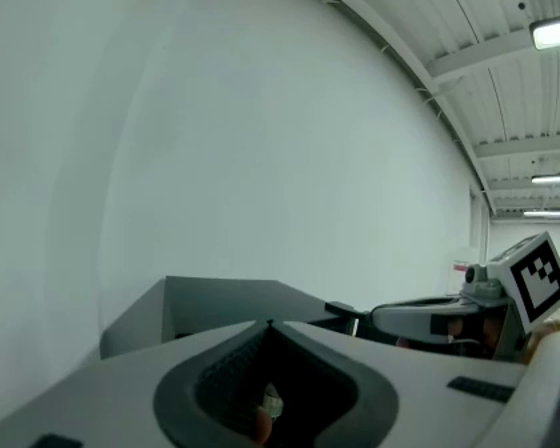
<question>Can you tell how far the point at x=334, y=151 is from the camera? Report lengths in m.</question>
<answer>about 0.890 m</answer>
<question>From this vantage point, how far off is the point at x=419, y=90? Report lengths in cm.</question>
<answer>about 155.9 cm</answer>
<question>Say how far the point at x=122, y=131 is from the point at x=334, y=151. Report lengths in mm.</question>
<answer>about 819 mm</answer>
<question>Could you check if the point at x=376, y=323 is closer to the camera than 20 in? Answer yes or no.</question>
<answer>yes</answer>
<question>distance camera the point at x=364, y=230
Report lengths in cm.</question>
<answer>about 101.5 cm</answer>
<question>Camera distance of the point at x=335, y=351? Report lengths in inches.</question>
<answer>about 2.8 in</answer>
